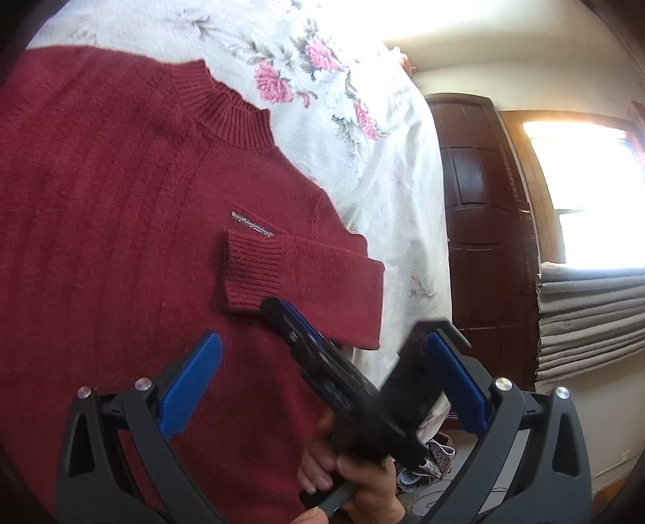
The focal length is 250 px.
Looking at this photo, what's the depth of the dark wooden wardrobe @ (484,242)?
About 91 cm

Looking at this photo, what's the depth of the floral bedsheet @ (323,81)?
About 40 cm

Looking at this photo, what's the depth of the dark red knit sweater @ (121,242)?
About 13 cm

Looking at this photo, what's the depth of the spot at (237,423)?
About 19 cm

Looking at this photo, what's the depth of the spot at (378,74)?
About 70 cm

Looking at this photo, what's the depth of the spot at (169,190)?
About 17 cm

